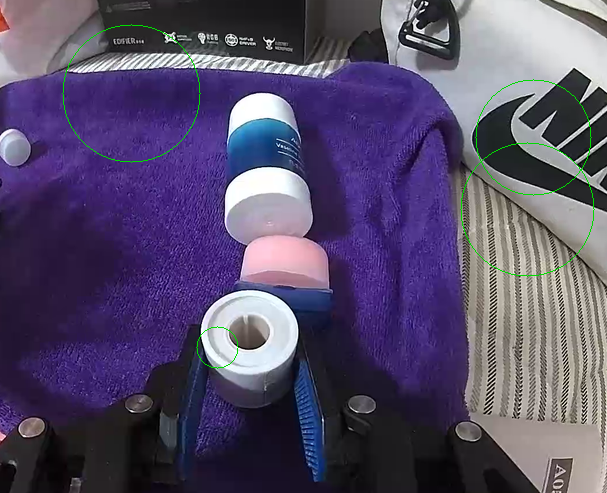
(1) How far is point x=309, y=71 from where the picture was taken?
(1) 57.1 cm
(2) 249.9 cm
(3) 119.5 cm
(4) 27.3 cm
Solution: (4)
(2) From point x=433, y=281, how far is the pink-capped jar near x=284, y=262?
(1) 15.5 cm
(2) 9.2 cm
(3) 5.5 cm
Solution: (3)
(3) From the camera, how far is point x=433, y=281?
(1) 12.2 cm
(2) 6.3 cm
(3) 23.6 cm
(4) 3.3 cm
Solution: (1)
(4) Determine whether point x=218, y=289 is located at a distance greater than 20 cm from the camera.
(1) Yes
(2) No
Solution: (2)
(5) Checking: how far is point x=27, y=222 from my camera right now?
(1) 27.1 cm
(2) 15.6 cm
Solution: (2)
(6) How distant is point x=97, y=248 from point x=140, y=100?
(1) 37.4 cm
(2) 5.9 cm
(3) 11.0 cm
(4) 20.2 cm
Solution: (3)
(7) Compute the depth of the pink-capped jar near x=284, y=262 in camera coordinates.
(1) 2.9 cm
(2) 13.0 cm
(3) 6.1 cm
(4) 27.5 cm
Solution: (2)
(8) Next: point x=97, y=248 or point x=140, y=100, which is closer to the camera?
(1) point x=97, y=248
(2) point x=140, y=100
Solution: (1)
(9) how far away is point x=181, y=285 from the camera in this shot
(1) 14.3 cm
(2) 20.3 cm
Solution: (1)
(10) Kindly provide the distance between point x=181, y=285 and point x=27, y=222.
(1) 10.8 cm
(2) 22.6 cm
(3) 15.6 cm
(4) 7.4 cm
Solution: (1)
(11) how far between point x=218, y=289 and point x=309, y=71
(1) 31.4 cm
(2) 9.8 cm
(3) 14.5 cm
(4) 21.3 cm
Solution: (4)
